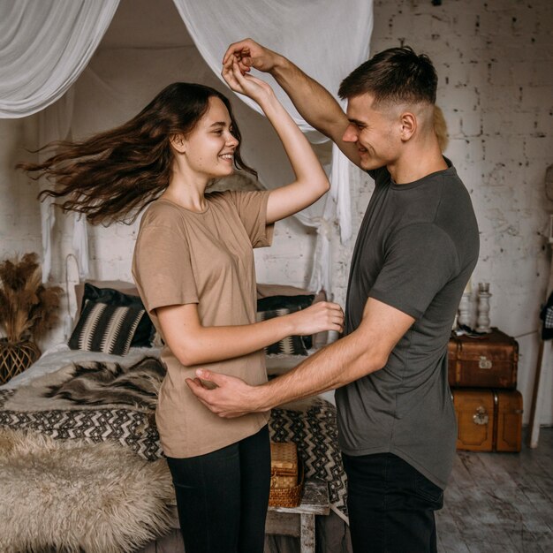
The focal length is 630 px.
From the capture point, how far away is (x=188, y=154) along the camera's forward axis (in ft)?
5.53

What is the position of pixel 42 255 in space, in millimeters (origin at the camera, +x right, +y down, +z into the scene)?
(-1761, -156, 4766)

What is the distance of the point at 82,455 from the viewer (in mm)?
2717

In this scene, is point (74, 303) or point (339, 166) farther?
point (74, 303)

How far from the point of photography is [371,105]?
157cm

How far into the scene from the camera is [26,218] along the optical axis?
4.66 metres

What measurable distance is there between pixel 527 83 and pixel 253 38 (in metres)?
2.44

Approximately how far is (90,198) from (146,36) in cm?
300

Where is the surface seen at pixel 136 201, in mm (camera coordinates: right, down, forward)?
(-399, -213, 1804)

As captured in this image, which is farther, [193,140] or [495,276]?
[495,276]

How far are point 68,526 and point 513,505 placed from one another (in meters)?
2.23

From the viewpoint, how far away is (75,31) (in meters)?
2.80

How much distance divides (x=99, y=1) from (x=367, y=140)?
1756 mm

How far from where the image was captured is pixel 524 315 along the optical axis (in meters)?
4.60

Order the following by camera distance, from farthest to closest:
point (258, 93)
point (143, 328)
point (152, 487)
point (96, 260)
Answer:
point (96, 260) > point (143, 328) > point (152, 487) > point (258, 93)

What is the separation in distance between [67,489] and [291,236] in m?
2.71

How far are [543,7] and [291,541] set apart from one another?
3.86 meters

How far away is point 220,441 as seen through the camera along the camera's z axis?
1.57 meters

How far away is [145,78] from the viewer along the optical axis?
455cm

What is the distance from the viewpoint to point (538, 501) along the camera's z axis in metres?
3.35

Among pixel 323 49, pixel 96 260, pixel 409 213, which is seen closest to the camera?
pixel 409 213

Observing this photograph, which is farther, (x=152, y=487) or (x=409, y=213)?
(x=152, y=487)

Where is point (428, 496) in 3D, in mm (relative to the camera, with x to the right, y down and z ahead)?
(379, 548, 1571)
